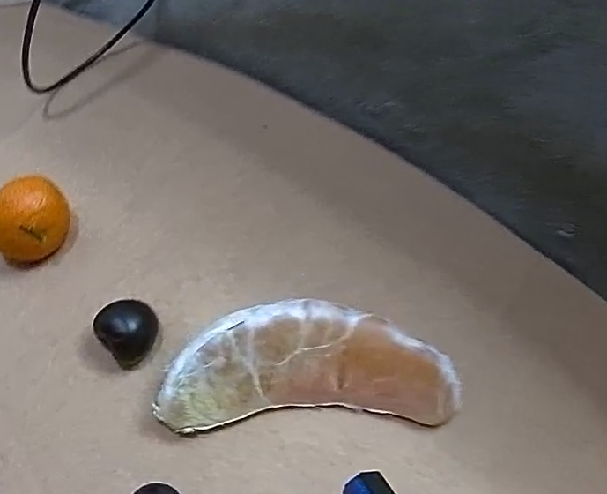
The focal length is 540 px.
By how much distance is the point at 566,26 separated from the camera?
16.7cm

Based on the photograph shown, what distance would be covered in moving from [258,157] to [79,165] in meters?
0.09

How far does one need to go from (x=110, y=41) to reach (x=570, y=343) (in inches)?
11.34

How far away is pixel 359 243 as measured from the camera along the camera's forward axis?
0.23 metres

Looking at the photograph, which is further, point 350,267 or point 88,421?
point 350,267

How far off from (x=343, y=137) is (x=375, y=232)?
5.8cm

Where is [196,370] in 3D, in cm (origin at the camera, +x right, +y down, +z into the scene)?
(-3.6, 4.1, 17.7)

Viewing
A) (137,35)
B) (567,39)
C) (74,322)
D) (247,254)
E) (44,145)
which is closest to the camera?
(567,39)

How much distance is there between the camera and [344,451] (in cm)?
18.3

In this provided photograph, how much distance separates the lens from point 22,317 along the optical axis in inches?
7.85

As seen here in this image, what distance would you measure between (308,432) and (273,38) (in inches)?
7.34

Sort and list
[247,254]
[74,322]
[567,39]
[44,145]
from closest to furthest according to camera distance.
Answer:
[567,39]
[74,322]
[247,254]
[44,145]

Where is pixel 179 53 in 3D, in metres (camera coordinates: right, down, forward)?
(-0.067, -0.115, 0.300)

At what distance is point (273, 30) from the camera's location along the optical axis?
25.6 centimetres

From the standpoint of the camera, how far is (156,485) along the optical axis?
0.16m

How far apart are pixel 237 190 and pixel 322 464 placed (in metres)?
0.12

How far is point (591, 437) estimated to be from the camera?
0.19 m

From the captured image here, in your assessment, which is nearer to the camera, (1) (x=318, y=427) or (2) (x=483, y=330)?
(1) (x=318, y=427)

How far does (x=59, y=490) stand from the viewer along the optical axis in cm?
16.2

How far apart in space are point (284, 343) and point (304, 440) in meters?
0.04

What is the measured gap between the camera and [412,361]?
0.610 ft

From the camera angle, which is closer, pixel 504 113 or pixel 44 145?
pixel 504 113

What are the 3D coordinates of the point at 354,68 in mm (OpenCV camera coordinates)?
(27, -83, 246)
